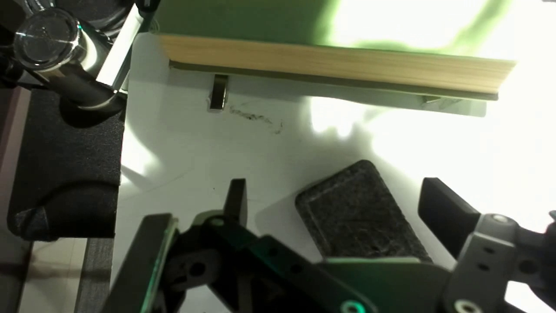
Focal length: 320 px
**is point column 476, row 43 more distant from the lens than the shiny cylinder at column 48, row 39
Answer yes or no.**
No.

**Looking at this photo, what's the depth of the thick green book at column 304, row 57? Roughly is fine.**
Roughly 194 mm.

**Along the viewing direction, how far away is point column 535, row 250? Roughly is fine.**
Roughly 110 mm.

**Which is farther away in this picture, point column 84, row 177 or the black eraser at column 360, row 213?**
Point column 84, row 177.

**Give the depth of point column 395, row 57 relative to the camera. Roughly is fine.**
Roughly 178 mm.

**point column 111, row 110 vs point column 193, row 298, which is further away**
Point column 111, row 110.

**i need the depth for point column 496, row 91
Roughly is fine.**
Roughly 189 mm.

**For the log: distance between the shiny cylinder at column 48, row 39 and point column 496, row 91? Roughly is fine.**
Roughly 311 mm.

